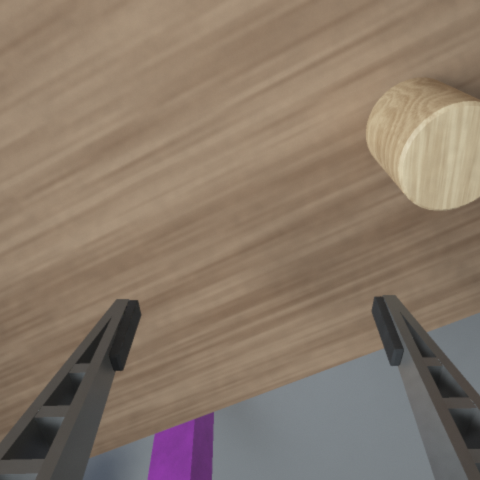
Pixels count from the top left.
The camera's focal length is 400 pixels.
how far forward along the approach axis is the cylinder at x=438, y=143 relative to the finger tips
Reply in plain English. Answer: Around 3.7 cm to go.
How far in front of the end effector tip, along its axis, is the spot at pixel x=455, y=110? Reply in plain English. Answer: Approximately 3.7 cm.
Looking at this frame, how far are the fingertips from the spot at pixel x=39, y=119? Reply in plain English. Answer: About 10.5 cm.
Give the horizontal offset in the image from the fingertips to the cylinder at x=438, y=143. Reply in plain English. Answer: 5.5 cm to the right to line up with the cylinder at x=438, y=143.
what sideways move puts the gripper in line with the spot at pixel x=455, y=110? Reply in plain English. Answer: I'd say 5.7 cm to the right.
